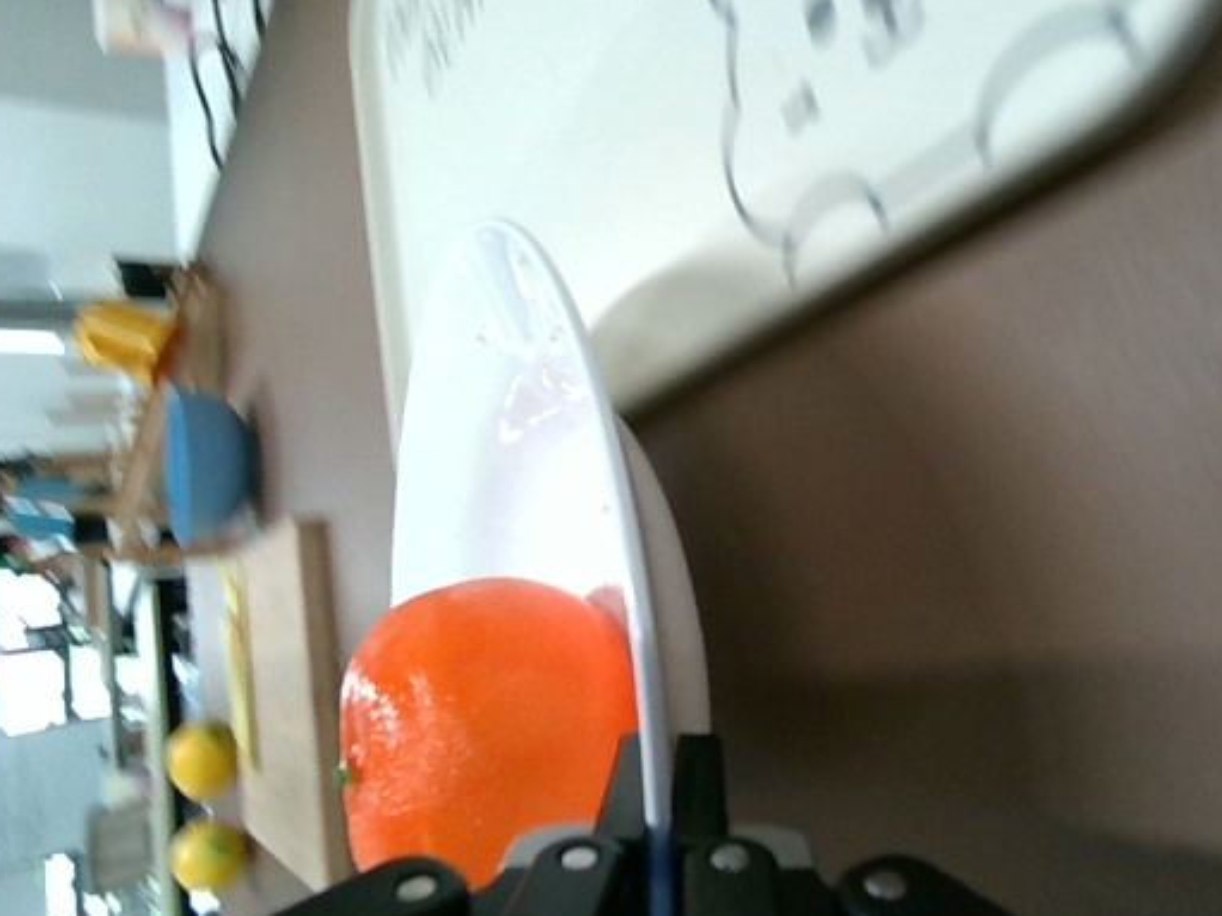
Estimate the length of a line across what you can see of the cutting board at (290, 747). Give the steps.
True span ≈ 24.0 cm
Edge pixels: (275, 525), (300, 876)
Apparent span = √((300 − 275)² + (876 − 525)²) = 352 px
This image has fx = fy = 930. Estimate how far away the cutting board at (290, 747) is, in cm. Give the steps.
Distance from the camera = focal length × true span ÷ apparent span = 930 × 24.0 ÷ 352 = 63.4 cm
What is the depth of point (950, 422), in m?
0.17
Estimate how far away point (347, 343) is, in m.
0.52
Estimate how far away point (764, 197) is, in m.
0.21
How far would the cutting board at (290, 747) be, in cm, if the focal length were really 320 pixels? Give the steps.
Distance from the camera = focal length × true span ÷ apparent span = 320 × 24.0 ÷ 352 = 21.8 cm
